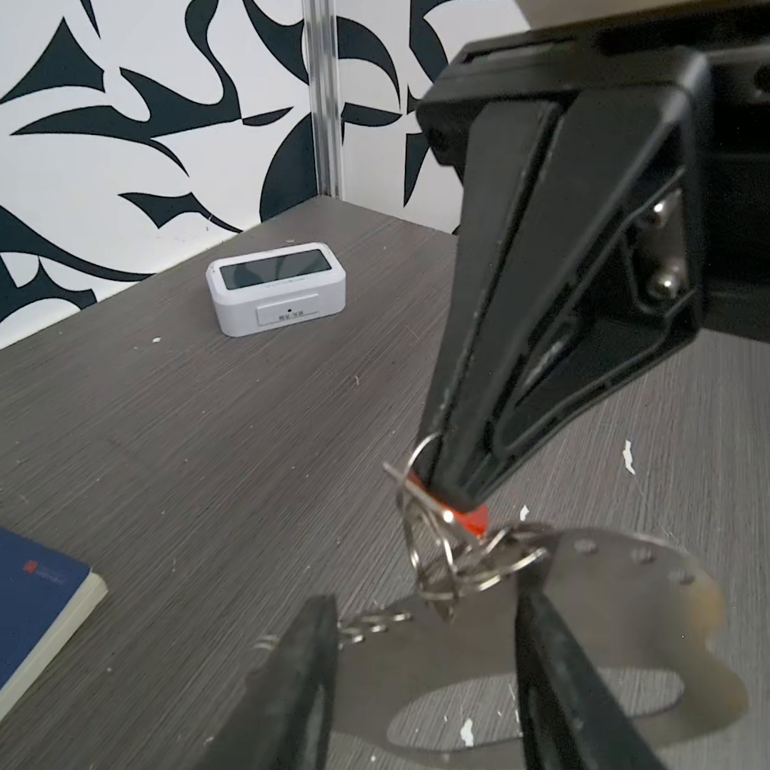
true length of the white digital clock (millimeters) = 134
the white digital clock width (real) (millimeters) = 81
